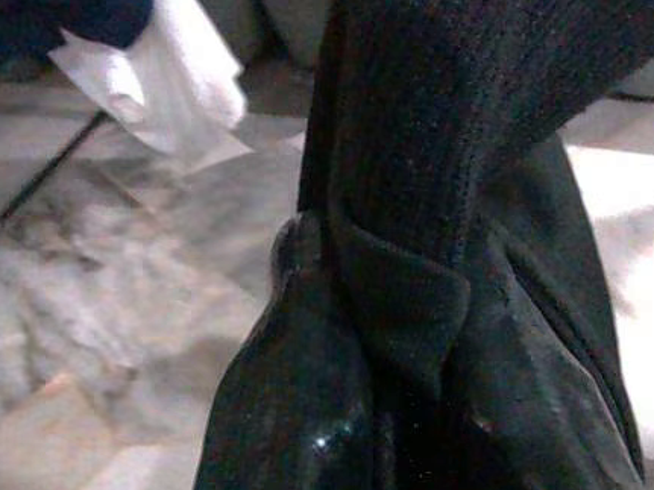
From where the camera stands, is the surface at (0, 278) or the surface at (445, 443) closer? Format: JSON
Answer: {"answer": "surface at (445, 443)"}
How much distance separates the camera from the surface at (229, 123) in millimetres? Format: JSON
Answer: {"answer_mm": 1031}
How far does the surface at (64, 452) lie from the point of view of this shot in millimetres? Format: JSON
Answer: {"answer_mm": 933}
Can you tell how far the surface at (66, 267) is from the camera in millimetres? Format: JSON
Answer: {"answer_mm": 1169}
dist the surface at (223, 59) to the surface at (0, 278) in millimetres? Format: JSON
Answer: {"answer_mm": 625}
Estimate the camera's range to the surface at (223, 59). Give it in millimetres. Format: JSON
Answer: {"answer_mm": 969}
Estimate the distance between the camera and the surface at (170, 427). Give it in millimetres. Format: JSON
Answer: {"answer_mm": 922}
